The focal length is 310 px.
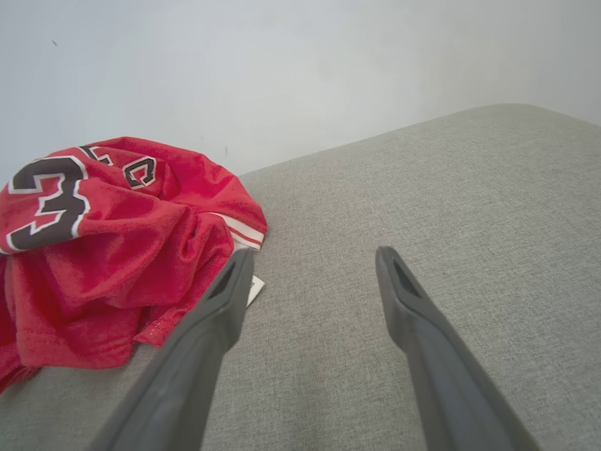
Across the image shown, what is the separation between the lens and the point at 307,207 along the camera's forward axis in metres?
0.30

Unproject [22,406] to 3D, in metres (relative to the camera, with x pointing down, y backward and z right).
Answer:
(0.124, -0.206, -0.191)

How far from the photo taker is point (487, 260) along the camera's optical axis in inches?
7.41

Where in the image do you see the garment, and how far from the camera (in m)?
(99,250), 0.192 m

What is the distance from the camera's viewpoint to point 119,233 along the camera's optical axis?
7.34 inches

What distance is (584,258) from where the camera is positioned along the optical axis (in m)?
0.17

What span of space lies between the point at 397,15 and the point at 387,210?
1.382 feet

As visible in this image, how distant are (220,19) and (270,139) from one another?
20.0 cm

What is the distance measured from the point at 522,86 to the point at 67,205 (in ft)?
2.31

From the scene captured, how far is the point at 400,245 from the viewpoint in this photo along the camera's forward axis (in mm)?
221

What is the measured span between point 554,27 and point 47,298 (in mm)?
775

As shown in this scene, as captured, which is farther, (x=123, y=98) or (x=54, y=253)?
(x=123, y=98)

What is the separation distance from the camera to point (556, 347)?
0.439 feet

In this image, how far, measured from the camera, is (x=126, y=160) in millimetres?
257

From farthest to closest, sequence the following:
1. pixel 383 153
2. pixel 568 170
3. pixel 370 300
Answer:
pixel 383 153 > pixel 568 170 > pixel 370 300

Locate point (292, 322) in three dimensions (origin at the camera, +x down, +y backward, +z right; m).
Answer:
(0.063, -0.194, -0.005)

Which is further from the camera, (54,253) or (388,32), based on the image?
(388,32)

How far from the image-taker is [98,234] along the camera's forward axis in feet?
0.62
